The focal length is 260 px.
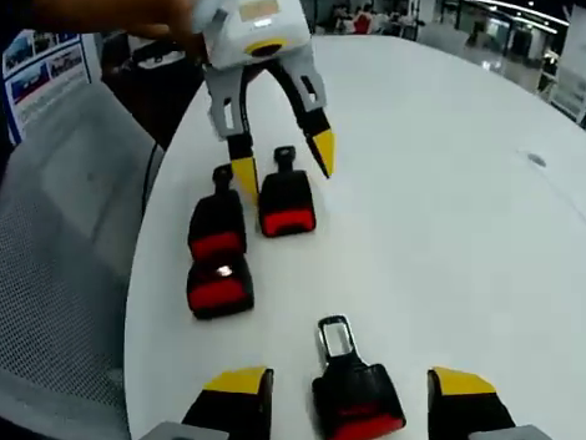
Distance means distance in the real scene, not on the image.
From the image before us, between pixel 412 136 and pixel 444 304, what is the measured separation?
0.28m

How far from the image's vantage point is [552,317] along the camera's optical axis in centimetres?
14.3

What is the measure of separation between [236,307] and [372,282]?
0.368ft

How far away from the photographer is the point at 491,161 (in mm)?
312

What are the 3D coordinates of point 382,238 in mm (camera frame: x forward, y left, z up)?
(237, -83, -17)

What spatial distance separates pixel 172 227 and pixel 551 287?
16.55 inches

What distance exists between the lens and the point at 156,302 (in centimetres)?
22.1

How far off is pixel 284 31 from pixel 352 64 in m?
0.71

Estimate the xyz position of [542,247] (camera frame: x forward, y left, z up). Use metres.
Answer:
(0.197, -0.277, -0.024)

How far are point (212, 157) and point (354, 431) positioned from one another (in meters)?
0.38

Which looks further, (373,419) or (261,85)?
(261,85)

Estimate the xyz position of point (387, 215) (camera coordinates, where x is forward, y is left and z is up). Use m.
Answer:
(0.258, -0.095, 0.006)

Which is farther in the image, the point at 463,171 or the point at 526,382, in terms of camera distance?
the point at 463,171

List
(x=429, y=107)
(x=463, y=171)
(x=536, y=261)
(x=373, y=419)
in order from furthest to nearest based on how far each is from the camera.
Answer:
(x=429, y=107) → (x=463, y=171) → (x=536, y=261) → (x=373, y=419)

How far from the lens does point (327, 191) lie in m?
0.29

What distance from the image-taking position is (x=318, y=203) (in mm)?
281

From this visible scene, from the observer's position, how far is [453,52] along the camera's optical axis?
1.10m

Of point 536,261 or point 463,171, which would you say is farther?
point 463,171

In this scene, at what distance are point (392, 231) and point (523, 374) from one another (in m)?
0.18

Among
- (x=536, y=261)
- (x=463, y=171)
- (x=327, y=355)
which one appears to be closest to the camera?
(x=327, y=355)

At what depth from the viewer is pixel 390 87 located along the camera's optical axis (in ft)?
1.78

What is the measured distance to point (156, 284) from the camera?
23.4 cm

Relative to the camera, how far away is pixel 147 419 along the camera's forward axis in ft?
0.47
